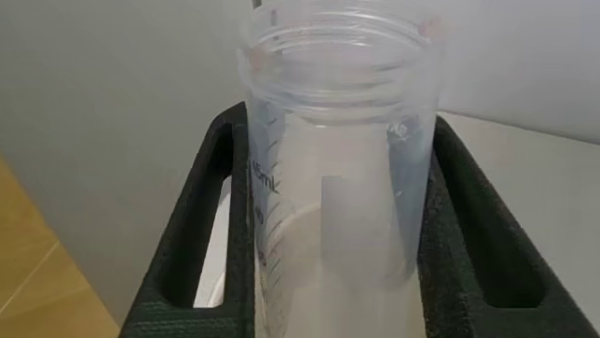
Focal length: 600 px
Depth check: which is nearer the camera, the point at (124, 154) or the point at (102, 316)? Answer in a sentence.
The point at (124, 154) is nearer.

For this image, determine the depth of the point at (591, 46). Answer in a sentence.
It's roughly 0.267 m from the lens.

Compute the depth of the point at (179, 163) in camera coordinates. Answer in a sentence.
It's 0.540 m away.

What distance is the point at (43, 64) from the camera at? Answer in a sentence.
It's about 0.525 m away.

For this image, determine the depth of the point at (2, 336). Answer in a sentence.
I'd say 1.172 m.

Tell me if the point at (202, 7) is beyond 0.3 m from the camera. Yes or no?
Yes

